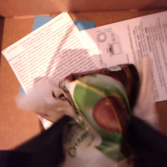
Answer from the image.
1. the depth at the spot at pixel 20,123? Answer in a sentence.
The distance from the camera to the spot at pixel 20,123 is 14.7 cm.
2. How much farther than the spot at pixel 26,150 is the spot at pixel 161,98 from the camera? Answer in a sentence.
Compared with the spot at pixel 26,150, the spot at pixel 161,98 is farther from the lens by 5.3 cm.
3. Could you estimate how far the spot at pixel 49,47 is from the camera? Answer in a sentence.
The camera sees the spot at pixel 49,47 at a depth of 15.3 cm.
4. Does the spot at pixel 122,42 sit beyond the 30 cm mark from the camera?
No.
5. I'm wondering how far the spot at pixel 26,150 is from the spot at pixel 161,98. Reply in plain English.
Straight-line distance, the spot at pixel 161,98 to the spot at pixel 26,150: 11.1 cm.
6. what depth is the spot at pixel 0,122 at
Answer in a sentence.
Looking through the camera, the spot at pixel 0,122 is about 15.0 cm away.
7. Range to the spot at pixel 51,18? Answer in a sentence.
Measured from the camera, the spot at pixel 51,18 is 15.7 cm away.
